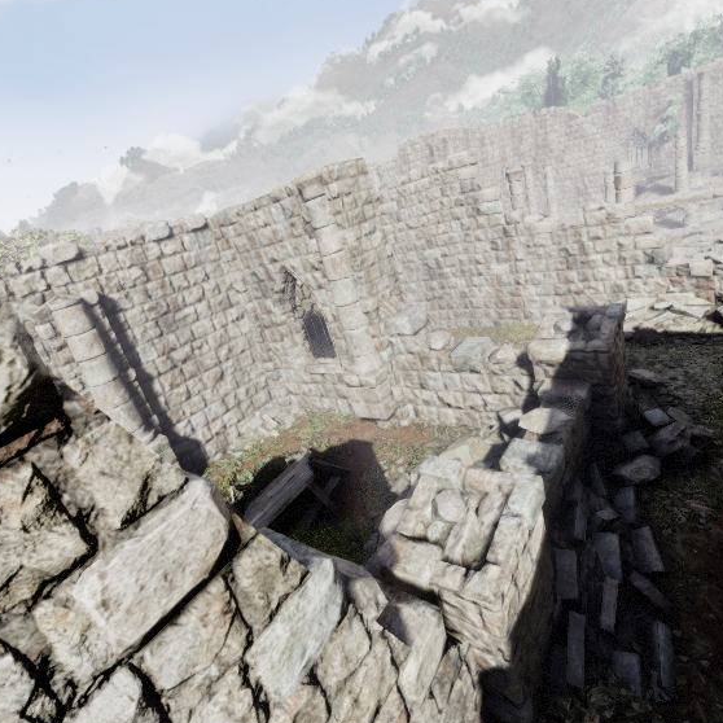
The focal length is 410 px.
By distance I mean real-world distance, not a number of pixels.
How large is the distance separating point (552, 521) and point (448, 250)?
444 inches

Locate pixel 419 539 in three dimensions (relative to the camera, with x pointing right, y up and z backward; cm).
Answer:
(61, -188, -451)

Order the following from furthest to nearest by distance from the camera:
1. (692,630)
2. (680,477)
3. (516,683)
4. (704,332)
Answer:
1. (704,332)
2. (680,477)
3. (692,630)
4. (516,683)

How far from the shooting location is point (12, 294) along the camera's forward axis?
854 centimetres

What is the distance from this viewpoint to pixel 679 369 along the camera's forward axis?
31.3 feet

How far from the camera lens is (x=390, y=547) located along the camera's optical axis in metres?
4.52

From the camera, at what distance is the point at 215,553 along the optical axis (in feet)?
6.27

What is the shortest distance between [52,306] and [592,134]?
103 ft

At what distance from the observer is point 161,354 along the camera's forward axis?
10985mm

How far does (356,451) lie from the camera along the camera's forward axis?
34.3 ft

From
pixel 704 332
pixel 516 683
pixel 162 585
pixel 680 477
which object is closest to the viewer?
pixel 162 585

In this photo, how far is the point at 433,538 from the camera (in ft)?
15.1

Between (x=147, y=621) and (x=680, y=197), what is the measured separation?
1083 inches

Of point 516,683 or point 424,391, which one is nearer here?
point 516,683

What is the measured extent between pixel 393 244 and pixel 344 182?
808 centimetres

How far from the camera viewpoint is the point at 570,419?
661 centimetres

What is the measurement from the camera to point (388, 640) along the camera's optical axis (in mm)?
3092

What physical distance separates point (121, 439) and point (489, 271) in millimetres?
14542

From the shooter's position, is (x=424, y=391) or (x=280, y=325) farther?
(x=280, y=325)

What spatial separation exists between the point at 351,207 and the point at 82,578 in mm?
8680

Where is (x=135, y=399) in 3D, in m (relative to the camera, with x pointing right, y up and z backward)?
(-5.56, -0.92, -10.15)

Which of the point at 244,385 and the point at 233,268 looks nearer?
the point at 233,268

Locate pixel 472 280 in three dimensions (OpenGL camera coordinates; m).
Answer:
(4.07, 3.02, -15.23)
